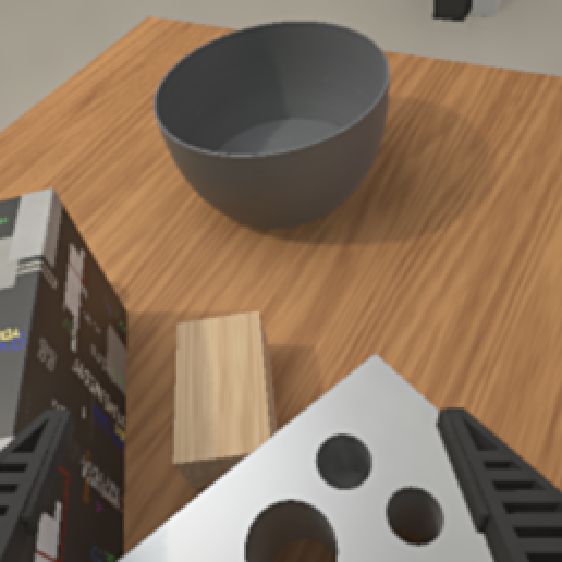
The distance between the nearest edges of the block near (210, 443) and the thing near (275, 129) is 0.092 metres.
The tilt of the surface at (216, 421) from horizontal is 0 deg.
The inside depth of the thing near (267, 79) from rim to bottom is 0.090 metres.
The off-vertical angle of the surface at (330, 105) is 24 deg.
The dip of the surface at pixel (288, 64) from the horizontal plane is 82 deg.
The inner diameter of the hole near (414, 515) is 0.024 metres.
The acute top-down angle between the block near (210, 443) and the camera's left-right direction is 84 deg.
